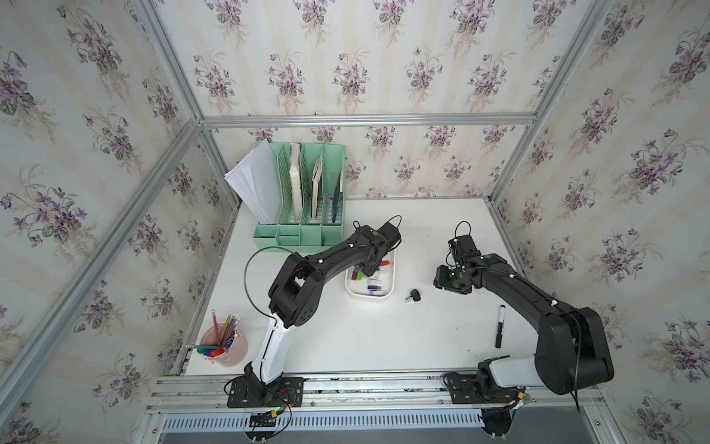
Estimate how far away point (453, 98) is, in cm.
94.5
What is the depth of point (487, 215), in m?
1.196
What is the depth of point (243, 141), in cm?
104.0
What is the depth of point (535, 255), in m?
1.023
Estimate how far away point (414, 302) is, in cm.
91.9
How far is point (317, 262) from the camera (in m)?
0.560
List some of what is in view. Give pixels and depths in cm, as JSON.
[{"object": "aluminium frame rail", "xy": [469, 119], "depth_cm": 98.0}, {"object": "beige notebook in organizer", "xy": [318, 167], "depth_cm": 104.1}, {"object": "white paper stack", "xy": [256, 180], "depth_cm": 96.5}, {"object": "white book in organizer", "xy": [294, 171], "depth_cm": 94.5}, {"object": "pink pen cup", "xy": [222, 343], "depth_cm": 77.6}]
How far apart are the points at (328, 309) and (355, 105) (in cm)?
72.1
